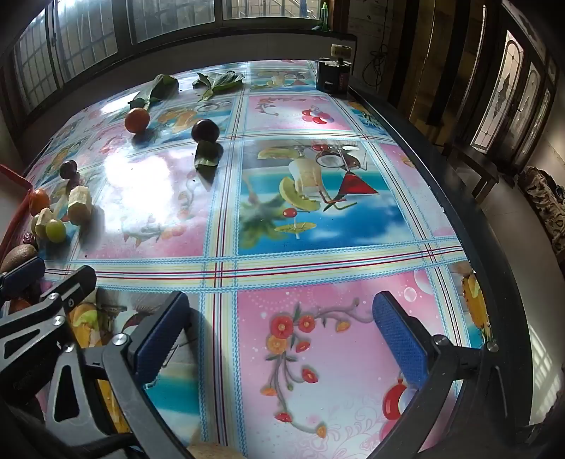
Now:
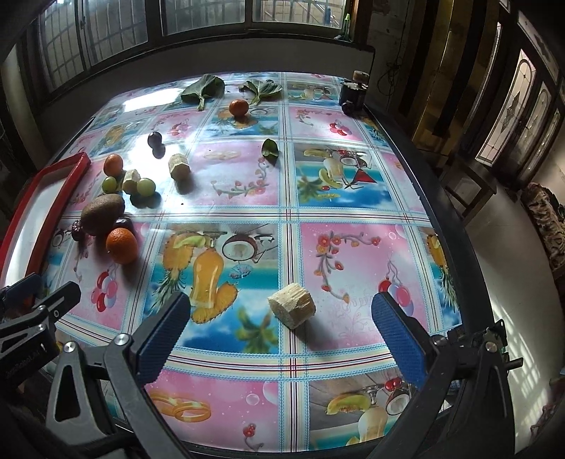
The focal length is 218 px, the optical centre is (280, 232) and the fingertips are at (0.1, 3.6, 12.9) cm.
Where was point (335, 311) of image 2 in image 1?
[301, 450]
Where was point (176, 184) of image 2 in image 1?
[80, 227]
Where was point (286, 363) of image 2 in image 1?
out of view
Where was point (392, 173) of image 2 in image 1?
[400, 175]
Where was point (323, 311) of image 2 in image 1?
[277, 452]
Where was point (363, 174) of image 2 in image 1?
[356, 180]
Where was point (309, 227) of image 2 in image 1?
[255, 300]
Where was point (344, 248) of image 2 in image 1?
[320, 338]
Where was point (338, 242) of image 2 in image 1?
[310, 327]
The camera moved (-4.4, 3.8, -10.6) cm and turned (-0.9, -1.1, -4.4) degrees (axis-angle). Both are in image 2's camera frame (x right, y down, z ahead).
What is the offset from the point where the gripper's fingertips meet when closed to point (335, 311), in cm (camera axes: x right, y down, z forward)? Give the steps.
Match in image 1: (301, 450)
Lens distortion: too large to triangulate
Depth by eye: about 17.1 cm
Right of the camera: about 4.7 cm
Down from the camera: about 6.6 cm
Offset = (right, down, depth) - fingertips = (4.7, 6.6, 17.1) - (0.1, 3.6, 12.9) = (4.6, 3.0, 4.2) cm
Is that point where the fingertips would close? no
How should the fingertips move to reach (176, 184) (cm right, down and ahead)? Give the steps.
Match in image 1: (80, 227)
Lens distortion: too large to triangulate
Depth by eye: about 25.1 cm
Right of the camera: about -13.3 cm
Down from the camera: about -6.2 cm
Offset = (right, down, depth) - fingertips = (-13.3, -6.2, 25.1) - (0.1, 3.6, 12.9) = (-13.4, -9.8, 12.2) cm
Is that point where the fingertips would close? no
